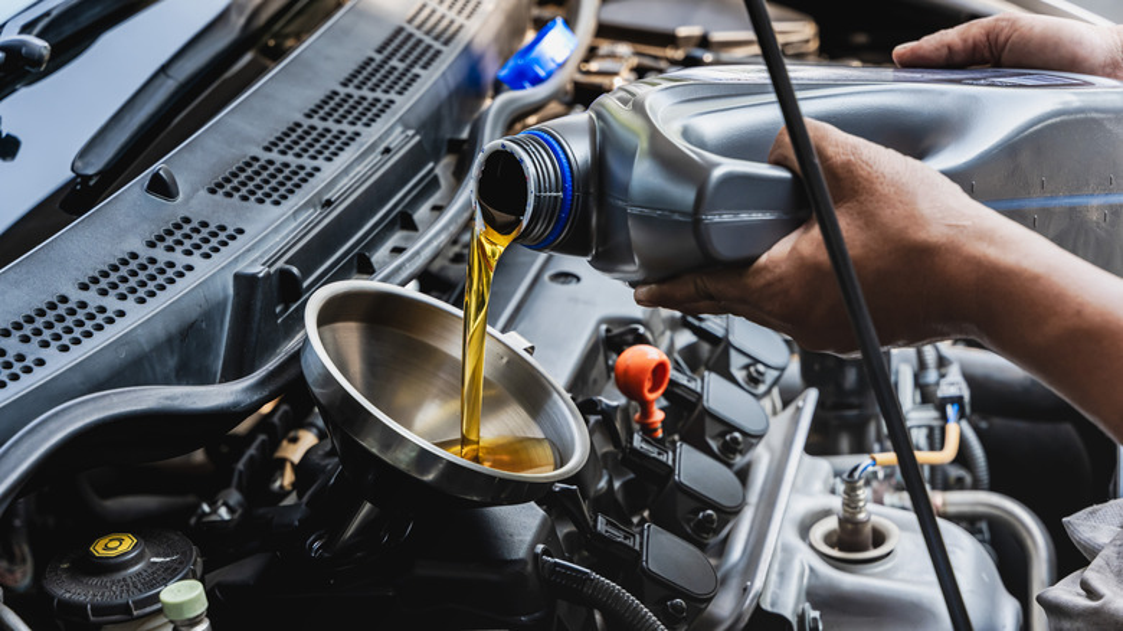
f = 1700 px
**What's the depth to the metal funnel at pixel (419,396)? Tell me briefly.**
Somewhere near 756 millimeters.

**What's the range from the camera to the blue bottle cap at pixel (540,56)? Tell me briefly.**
Looks like 1032 millimeters.

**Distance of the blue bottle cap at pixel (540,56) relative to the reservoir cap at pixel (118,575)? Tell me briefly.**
About 472 millimeters.

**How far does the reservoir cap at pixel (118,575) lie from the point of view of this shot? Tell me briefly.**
Approximately 673 millimeters.

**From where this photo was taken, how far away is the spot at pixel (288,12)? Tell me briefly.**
969 millimeters, roughly.

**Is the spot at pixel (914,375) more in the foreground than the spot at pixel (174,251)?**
No

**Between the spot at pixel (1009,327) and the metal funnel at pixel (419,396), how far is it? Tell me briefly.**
Best guess: 262 millimeters.

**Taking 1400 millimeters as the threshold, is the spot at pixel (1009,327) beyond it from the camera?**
No

